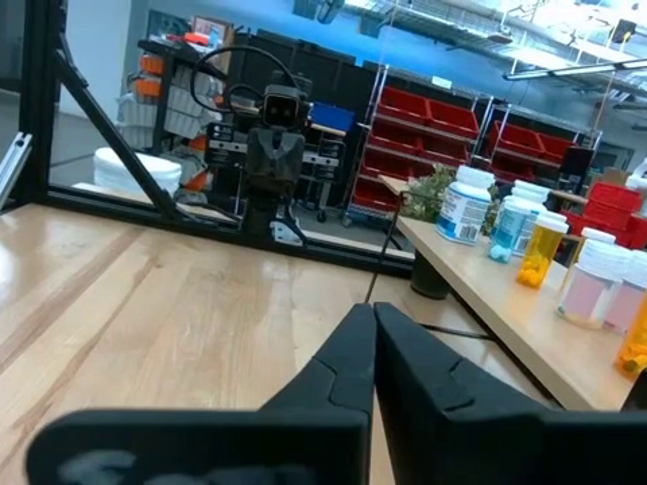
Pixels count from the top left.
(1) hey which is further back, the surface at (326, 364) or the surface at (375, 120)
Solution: the surface at (375, 120)
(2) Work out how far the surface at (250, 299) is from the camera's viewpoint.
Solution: 56.2 centimetres
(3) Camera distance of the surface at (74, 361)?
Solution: 36.9 centimetres
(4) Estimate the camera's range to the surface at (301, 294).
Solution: 62.1 centimetres
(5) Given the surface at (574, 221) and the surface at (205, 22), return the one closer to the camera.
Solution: the surface at (574, 221)
